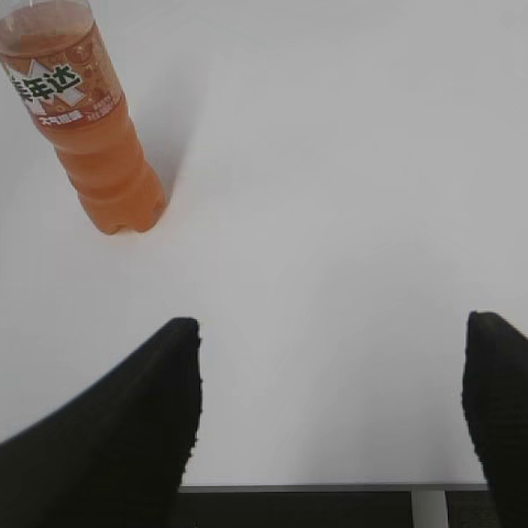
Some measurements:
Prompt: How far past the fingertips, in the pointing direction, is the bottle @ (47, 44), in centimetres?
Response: About 24.8 centimetres, forward only.

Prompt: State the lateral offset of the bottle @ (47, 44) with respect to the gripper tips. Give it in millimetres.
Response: 165 millimetres to the left, more or less.

